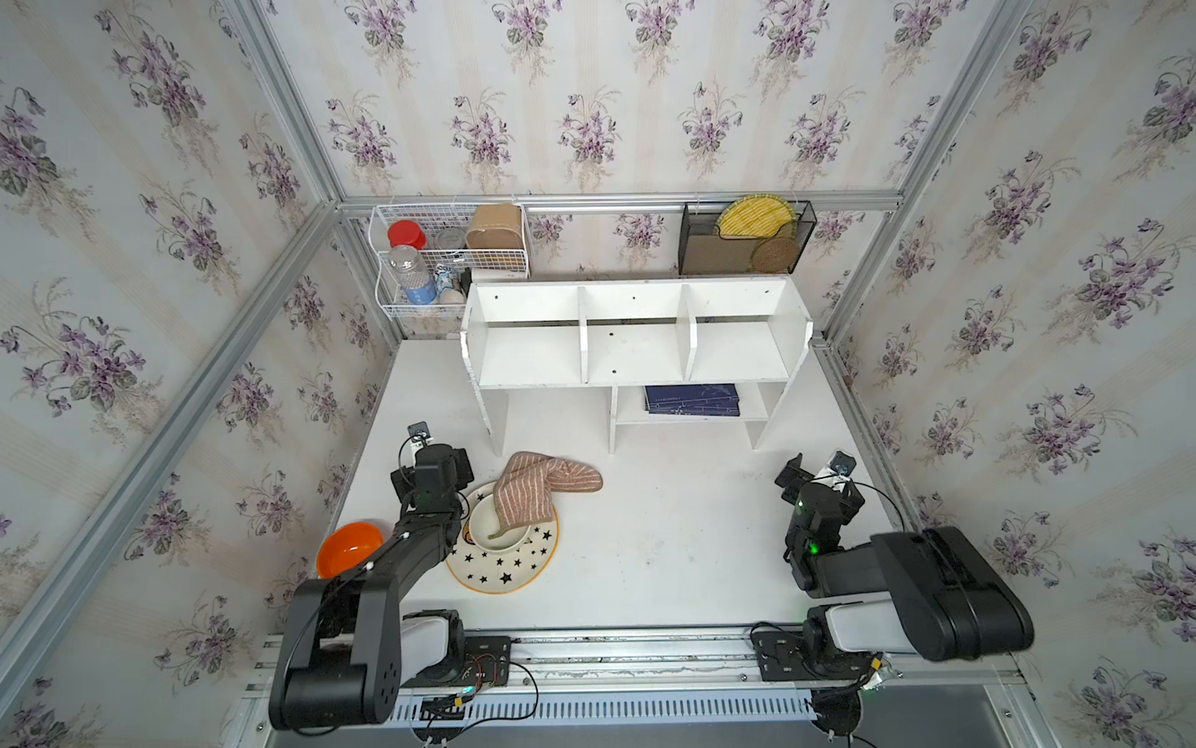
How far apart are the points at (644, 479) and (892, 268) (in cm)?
74.8
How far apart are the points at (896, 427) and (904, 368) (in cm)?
13.9
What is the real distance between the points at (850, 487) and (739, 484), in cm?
20.9
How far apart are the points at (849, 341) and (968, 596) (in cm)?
89.8
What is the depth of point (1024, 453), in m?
0.759
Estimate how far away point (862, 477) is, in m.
0.959
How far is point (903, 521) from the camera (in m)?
0.923
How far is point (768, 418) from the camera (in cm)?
91.9
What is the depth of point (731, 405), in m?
0.917
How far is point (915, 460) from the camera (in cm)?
98.8
